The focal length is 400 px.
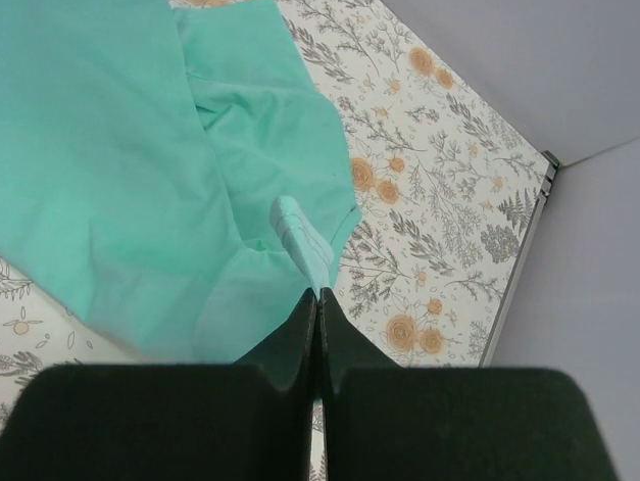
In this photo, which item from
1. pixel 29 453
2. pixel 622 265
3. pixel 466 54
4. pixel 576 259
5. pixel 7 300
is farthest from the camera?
pixel 466 54

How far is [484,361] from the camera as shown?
0.492 metres

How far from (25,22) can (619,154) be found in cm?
69.9

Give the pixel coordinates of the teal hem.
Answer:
(306, 240)

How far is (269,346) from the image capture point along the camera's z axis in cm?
9.0

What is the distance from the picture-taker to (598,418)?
1.222 ft

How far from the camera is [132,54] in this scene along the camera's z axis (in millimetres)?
373

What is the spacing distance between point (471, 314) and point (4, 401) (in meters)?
0.456

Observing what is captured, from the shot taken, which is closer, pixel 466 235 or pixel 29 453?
pixel 29 453

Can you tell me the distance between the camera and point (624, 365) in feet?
1.252

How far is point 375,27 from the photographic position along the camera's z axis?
1.682 feet

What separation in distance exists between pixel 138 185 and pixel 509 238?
0.456 meters

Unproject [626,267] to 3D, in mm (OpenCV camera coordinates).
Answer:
(342, 30, 441)

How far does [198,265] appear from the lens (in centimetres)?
33.1

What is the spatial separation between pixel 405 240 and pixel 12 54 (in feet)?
1.344

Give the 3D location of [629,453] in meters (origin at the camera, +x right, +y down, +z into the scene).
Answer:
(0.265, 0.183, 0.337)

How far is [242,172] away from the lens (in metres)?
0.398

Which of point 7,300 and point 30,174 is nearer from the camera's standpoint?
point 7,300
